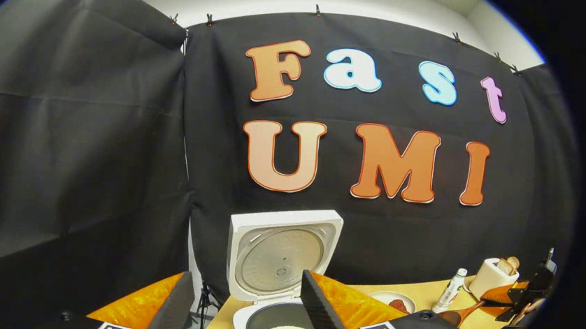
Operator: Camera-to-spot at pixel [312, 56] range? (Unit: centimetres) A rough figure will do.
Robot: approximately 85cm
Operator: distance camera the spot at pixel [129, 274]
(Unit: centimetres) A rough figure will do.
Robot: approximately 51cm
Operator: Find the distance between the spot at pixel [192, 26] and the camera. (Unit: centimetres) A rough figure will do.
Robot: approximately 89cm
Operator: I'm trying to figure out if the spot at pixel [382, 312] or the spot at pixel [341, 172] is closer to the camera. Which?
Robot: the spot at pixel [382, 312]
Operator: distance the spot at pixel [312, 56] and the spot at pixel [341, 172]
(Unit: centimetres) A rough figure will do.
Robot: approximately 56cm
